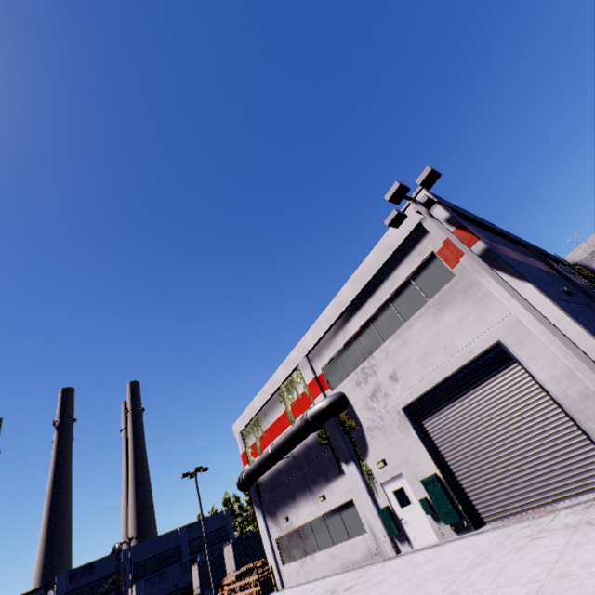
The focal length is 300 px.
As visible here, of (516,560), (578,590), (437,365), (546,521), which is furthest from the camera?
(437,365)

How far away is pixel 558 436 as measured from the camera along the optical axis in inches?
358

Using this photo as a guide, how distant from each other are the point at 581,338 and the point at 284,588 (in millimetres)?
21973

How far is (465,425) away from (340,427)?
21.1ft

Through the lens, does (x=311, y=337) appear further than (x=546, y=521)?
Yes

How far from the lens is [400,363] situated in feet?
43.5

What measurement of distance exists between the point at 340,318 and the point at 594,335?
9.97 meters

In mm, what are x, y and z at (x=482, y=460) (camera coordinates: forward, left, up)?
(10703, -6639, -5870)

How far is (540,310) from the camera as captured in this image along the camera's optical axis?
920 cm

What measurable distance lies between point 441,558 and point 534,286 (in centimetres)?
887

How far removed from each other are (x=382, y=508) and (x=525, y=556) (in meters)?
7.93

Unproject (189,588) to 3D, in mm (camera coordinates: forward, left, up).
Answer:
(40000, 14562, -39062)

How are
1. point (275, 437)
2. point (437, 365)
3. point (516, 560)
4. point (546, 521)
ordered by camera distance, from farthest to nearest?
point (275, 437), point (437, 365), point (546, 521), point (516, 560)

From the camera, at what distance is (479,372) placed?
10.9 metres

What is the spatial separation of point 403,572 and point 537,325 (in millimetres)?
8936

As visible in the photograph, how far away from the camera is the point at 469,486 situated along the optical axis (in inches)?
432

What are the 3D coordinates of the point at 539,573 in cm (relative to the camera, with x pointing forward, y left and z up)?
(553, -450, -513)

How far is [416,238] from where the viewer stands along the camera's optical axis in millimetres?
12953

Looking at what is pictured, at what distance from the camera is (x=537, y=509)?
9367 millimetres

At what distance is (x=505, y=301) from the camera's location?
32.7 ft

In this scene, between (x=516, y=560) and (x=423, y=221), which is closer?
(x=516, y=560)

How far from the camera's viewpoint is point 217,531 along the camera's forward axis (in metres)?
52.2

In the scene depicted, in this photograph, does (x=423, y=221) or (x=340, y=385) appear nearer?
(x=423, y=221)
